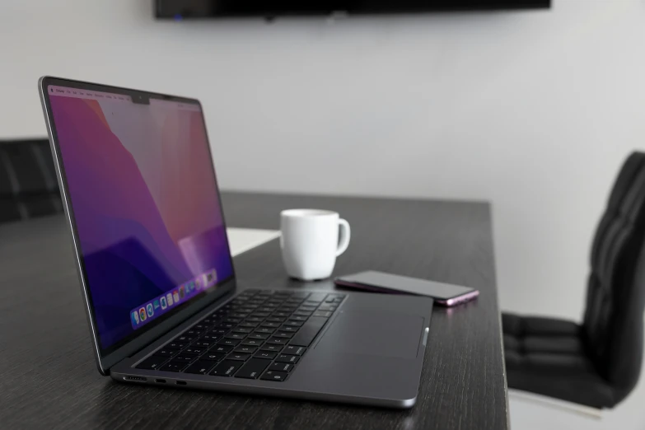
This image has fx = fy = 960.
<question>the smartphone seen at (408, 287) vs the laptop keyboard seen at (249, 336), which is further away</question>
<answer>The smartphone, I'd say.</answer>
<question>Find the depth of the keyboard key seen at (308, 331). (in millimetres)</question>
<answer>Somewhere near 806mm.</answer>
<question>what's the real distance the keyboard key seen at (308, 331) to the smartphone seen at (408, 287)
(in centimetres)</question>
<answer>19.3cm</answer>
